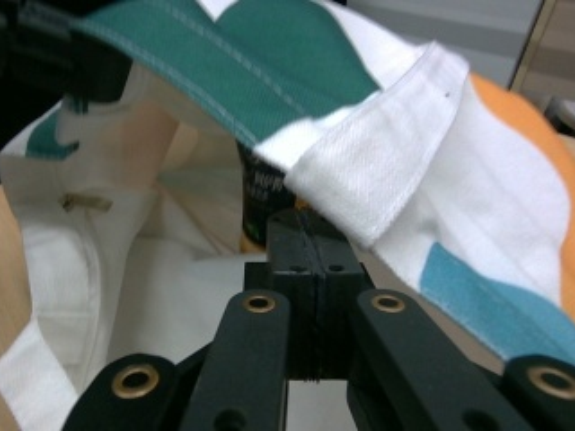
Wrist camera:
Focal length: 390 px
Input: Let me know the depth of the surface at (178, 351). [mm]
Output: 215 millimetres
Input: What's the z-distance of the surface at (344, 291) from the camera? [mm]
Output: 82 millimetres
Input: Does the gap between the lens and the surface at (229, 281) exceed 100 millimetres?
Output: yes
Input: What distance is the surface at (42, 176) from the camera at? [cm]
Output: 21.5 centimetres
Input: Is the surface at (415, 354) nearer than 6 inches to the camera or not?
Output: yes
